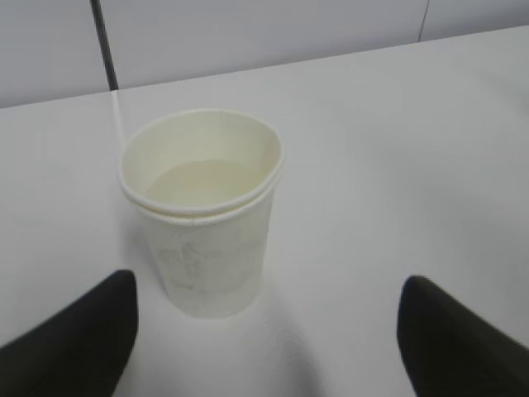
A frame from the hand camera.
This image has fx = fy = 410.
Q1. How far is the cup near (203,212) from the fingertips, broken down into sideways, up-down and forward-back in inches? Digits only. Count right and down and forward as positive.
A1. -0.9, -0.5, 1.0

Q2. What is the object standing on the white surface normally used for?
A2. Holding drinks

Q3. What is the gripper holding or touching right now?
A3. The gripper isn't holding or touching anything.

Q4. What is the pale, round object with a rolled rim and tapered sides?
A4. A paper cup

